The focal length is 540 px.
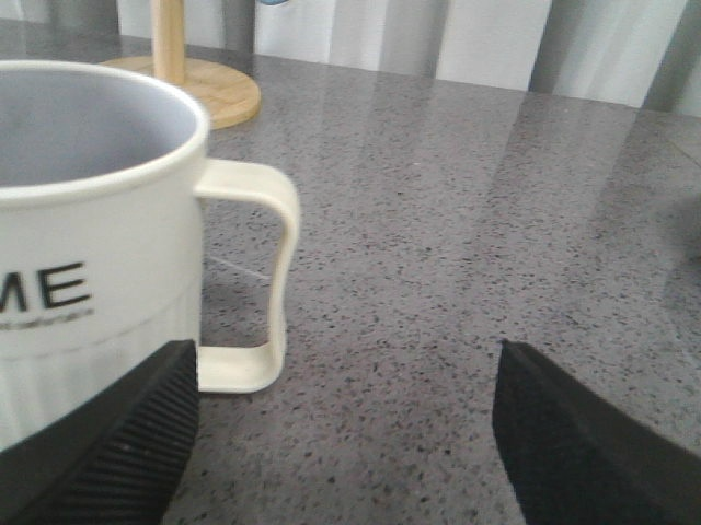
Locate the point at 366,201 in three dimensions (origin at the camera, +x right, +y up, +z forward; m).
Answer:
(0.011, 0.028, 0.317)

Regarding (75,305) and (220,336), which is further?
(220,336)

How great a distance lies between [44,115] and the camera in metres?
0.165

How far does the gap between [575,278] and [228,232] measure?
0.587 feet

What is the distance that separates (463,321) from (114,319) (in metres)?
0.155

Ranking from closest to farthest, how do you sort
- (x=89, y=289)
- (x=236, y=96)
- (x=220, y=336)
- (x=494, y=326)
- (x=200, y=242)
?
1. (x=89, y=289)
2. (x=200, y=242)
3. (x=220, y=336)
4. (x=494, y=326)
5. (x=236, y=96)

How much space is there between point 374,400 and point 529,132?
33.2 cm

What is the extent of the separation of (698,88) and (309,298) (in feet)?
1.752

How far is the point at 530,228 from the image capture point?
317 mm

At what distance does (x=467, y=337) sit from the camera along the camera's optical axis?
230 millimetres

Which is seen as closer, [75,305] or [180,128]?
[75,305]

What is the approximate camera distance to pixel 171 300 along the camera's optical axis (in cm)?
14.1

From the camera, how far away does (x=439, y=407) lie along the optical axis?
0.196 m

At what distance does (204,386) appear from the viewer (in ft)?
0.574

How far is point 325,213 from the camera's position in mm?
299

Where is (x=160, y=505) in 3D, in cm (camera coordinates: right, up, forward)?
(-3.3, -4.6, 9.7)

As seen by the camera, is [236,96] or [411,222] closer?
[411,222]

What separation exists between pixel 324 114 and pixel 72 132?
27.5cm

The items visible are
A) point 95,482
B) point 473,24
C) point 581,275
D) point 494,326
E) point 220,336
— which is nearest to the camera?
point 95,482

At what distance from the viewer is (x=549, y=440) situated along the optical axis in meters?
0.092

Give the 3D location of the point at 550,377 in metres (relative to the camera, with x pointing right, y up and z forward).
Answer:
(0.036, -0.023, 0.096)

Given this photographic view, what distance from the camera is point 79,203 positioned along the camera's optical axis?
10.6 cm

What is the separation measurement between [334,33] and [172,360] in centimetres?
48.4
